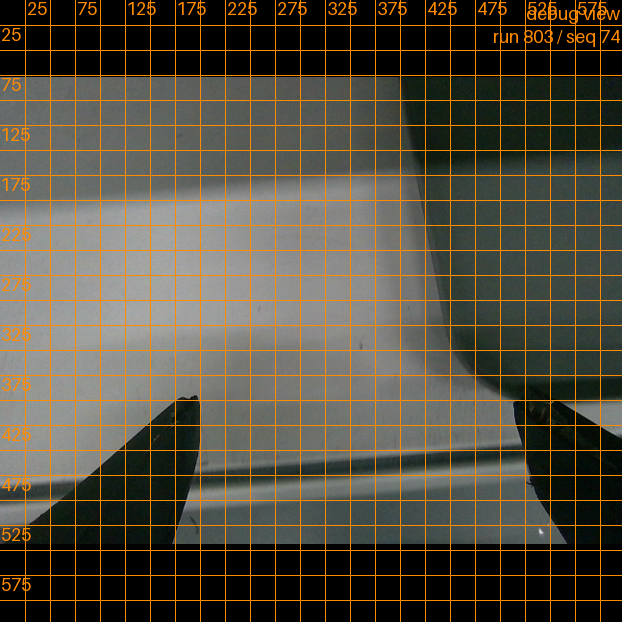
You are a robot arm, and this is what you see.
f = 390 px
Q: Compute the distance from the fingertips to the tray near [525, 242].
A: 4.6 inches.
